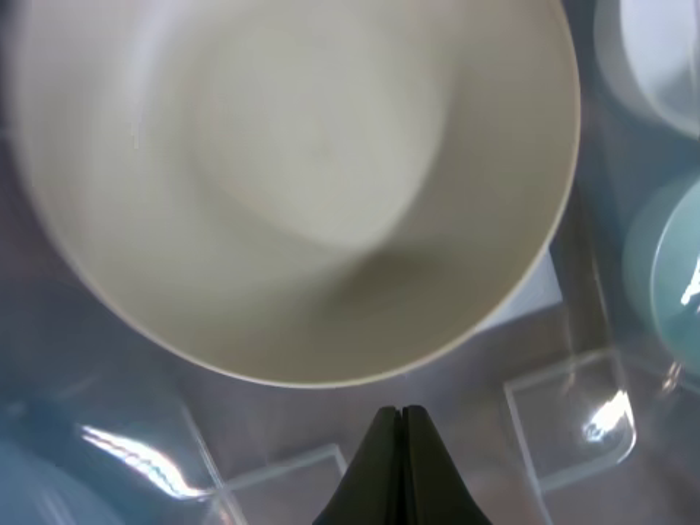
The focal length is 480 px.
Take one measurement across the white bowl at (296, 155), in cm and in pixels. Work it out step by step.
Real size ≈ 19.8 cm
Edge pixels: (29, 193), (568, 193)
Apparent size = 568 - 29 = 539 px
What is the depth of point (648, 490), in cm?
30.4
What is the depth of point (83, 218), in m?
0.177
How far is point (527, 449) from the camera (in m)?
0.287
